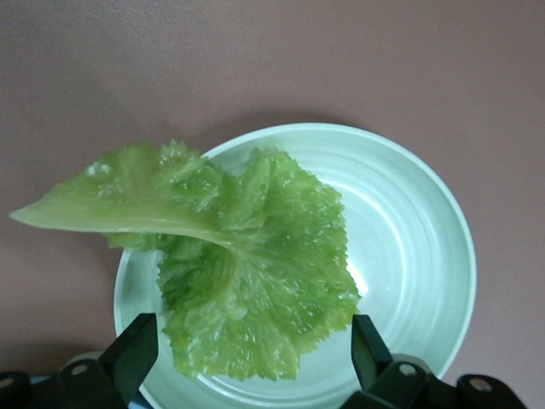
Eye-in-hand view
Query: camera to the lettuce seen at (248, 273) distance pls
[millimeters]
Result: 164 millimeters
Query: Depth reading at the green plate seen at (417, 247) in millimeters?
Result: 202 millimeters
Query: Tell me which of the point at (145, 270) and the point at (120, 357) sits nearer to the lens.
Result: The point at (120, 357)
Query: how far is it the green plate seen at (417, 247) to the lettuce seen at (248, 273)
[millimeters]
Result: 108 millimeters
Query: How far does the point at (71, 277) lie from the point of view of this shot in millimeters?
Result: 186 millimeters
Query: I'd like to know which is nearer the camera: the point at (492, 233) or the point at (271, 56).
Result: The point at (271, 56)
